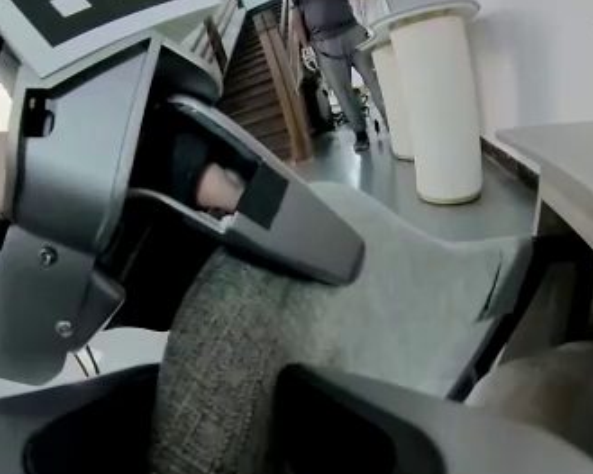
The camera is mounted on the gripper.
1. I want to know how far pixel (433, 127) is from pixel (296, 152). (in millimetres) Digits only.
1498
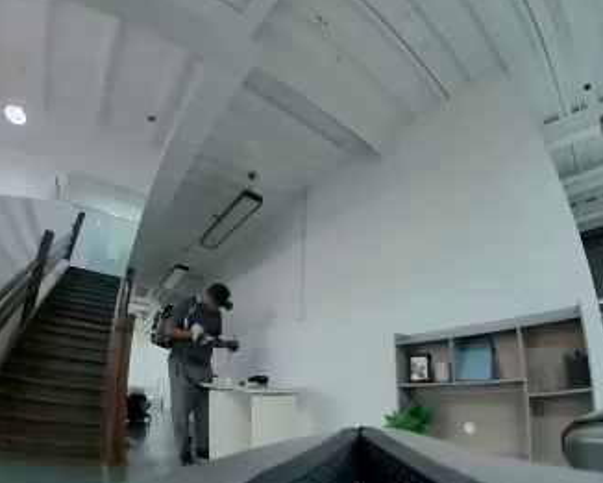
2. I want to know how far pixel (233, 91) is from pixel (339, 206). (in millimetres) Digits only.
1159
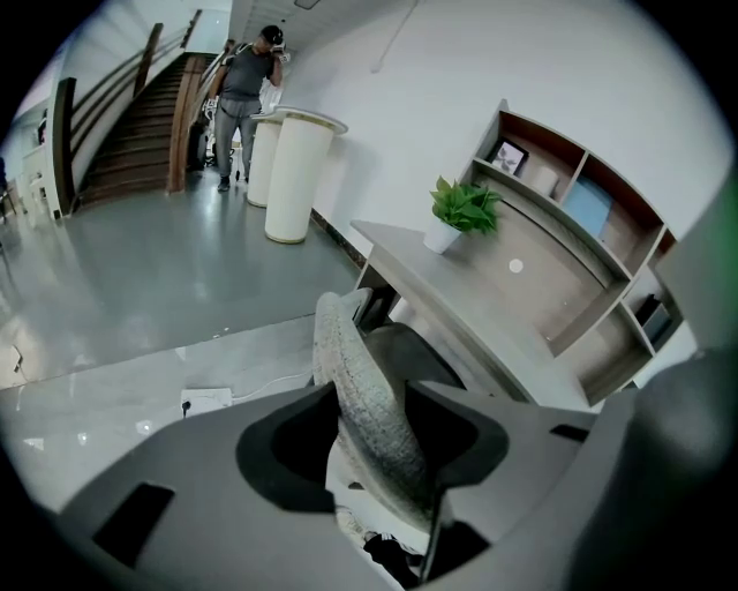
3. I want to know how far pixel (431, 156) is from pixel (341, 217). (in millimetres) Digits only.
737
